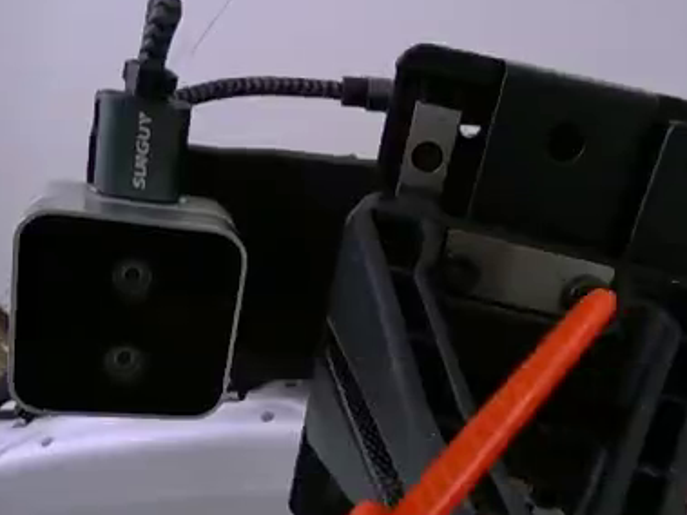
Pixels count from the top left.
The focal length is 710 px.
Question: Say which is nearer to the lens: the point at column 147, row 305 or the point at column 267, row 0.
Answer: point at column 147, row 305

Question: How far are the point at column 109, row 461 and the point at column 537, row 222 from each other in millimeters?
Answer: 201

Question: Compute the depth of the point at column 185, row 20 in camera coordinates. Answer in millimeters.
Answer: 767

Question: is the point at column 537, row 222 nearer to camera compared to the point at column 109, row 461
Answer: Yes

